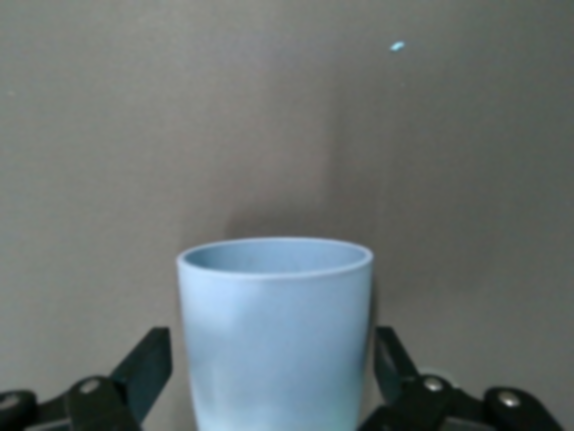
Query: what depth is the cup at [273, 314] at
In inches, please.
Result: 4.7
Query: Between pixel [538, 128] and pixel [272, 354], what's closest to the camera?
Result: pixel [272, 354]
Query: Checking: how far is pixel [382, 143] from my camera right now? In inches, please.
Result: 7.4
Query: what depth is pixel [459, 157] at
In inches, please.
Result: 7.5
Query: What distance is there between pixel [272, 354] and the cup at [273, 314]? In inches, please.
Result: 0.6
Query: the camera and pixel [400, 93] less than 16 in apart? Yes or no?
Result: yes
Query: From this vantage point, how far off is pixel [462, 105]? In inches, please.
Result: 7.5
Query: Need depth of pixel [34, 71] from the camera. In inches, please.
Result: 7.3
